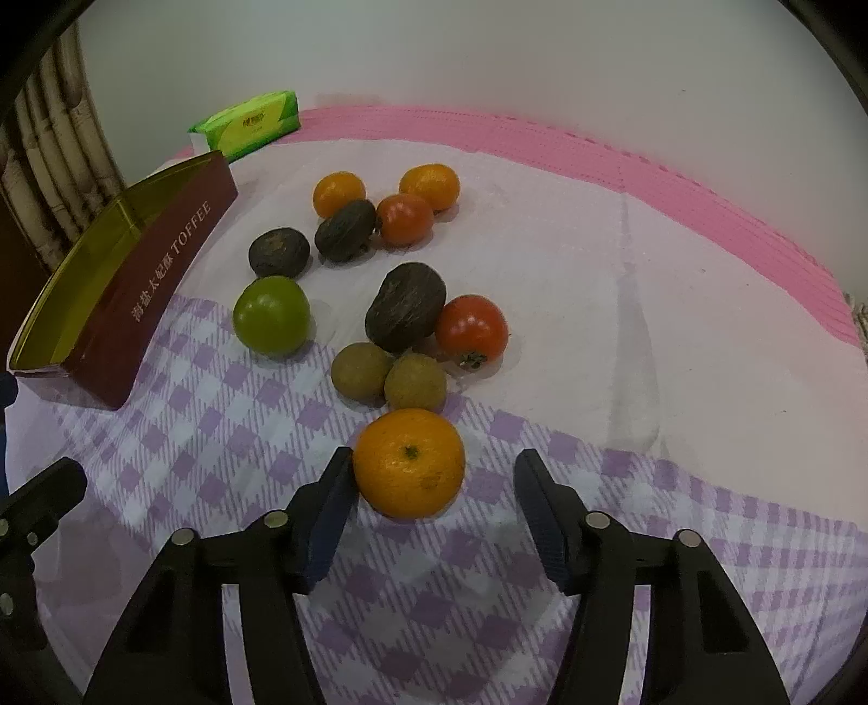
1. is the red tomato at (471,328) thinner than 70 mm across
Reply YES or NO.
YES
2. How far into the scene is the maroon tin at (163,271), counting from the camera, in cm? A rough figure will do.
16 cm
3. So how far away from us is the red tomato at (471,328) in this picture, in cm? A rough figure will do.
13 cm
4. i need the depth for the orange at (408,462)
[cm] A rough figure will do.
10 cm
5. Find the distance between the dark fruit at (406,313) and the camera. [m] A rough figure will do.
0.12 m
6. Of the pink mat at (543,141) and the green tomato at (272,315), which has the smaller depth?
the green tomato
